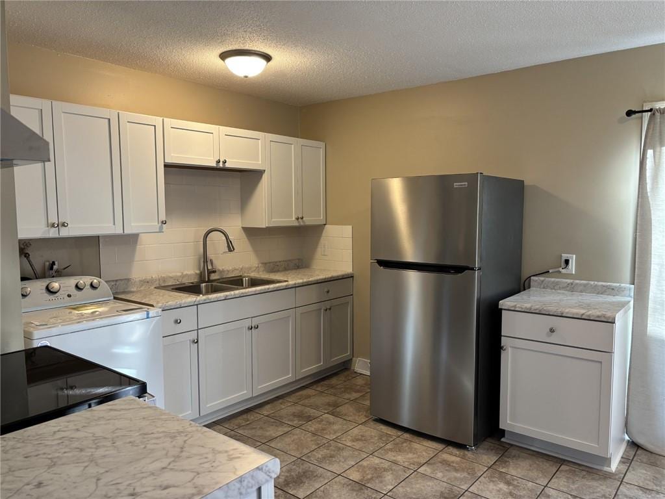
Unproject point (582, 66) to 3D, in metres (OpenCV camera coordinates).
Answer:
(1.54, -1.12, 2.99)

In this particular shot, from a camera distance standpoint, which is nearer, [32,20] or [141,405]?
[141,405]

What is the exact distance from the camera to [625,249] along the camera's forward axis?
2896mm

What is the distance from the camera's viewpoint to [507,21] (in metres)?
2.42

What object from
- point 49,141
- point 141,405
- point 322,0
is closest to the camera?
point 141,405

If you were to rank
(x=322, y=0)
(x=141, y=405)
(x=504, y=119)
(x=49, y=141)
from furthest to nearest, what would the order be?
(x=504, y=119), (x=49, y=141), (x=322, y=0), (x=141, y=405)

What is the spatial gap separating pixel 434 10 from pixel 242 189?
216 cm

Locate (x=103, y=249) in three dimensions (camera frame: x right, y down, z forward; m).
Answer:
(-1.46, 0.00, 3.11)

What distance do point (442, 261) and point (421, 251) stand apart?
147 mm

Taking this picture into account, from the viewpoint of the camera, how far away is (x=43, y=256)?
283cm

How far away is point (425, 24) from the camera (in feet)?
8.03

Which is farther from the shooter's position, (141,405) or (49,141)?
(49,141)

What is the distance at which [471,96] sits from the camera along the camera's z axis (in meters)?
3.46

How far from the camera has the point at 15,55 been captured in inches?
106

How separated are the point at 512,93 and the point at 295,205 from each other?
5.99ft

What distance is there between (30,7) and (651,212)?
3.32m

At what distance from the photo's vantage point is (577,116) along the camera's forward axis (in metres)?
3.03

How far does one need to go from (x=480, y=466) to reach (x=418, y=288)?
1.03m

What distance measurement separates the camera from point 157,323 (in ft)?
8.71

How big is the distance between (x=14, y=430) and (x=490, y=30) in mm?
2618

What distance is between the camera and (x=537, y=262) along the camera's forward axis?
3.22m

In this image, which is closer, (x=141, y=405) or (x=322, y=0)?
(x=141, y=405)

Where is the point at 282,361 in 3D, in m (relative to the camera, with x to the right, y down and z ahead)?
(-0.37, 0.83, 3.60)
